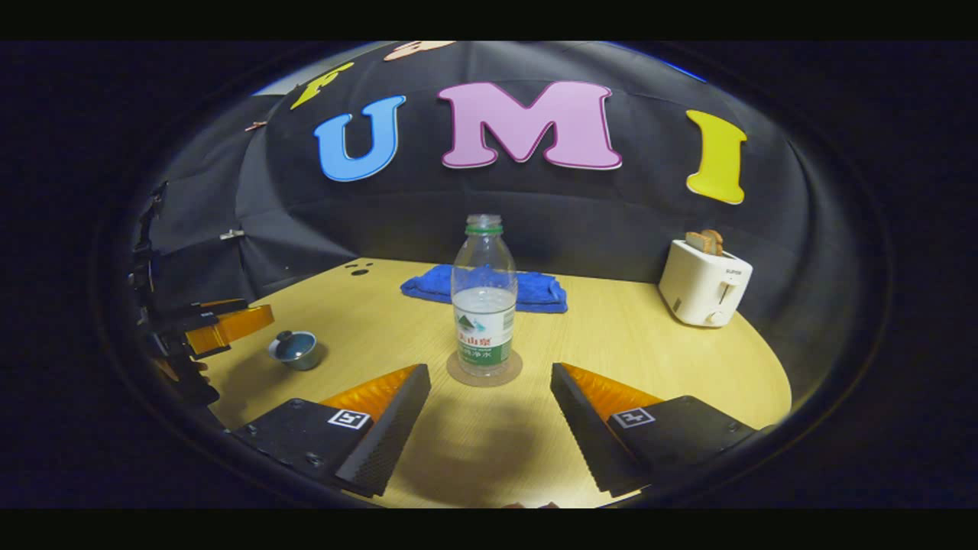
Give your best guess for how wide the bottle is.
Answer:
6.2cm
Find the depth of the bottle.
Answer:
20.1cm
I need the actual distance from the coaster seen at (500, 376) to the bottle seen at (484, 270), not the on-screen one.
Answer:
15.0cm
